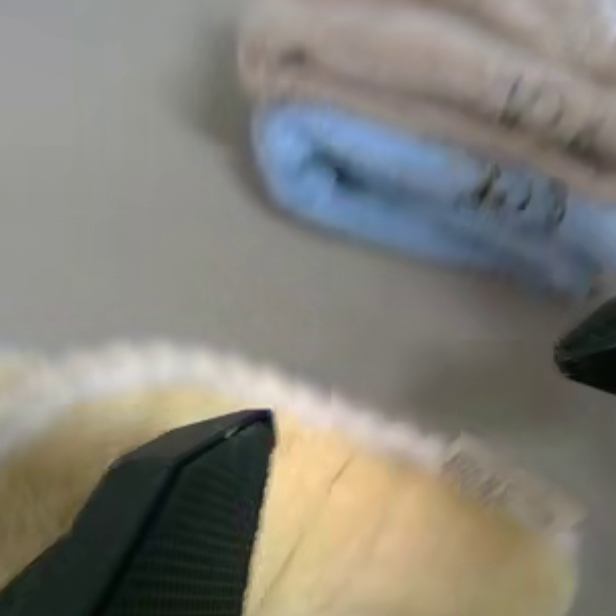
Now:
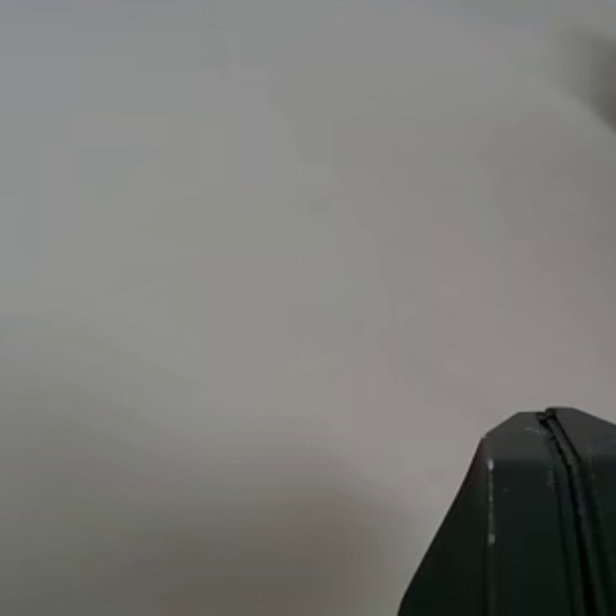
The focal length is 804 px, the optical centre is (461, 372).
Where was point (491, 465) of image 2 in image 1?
on the gripper
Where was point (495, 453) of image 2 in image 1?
on the gripper
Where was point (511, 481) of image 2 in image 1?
on the gripper
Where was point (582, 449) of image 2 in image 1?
on the gripper
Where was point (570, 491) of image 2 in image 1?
on the gripper
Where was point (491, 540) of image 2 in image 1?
on the gripper
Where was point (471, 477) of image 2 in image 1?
on the gripper
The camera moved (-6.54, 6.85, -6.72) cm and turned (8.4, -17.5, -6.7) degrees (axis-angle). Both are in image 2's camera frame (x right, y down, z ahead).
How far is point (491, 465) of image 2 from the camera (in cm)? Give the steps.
Same point in image 1: it moves with the camera, so can't triangulate
Estimated depth ≈ 7.7 cm
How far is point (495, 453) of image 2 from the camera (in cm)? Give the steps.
Same point in image 1: it moves with the camera, so can't triangulate
Estimated depth ≈ 7.9 cm
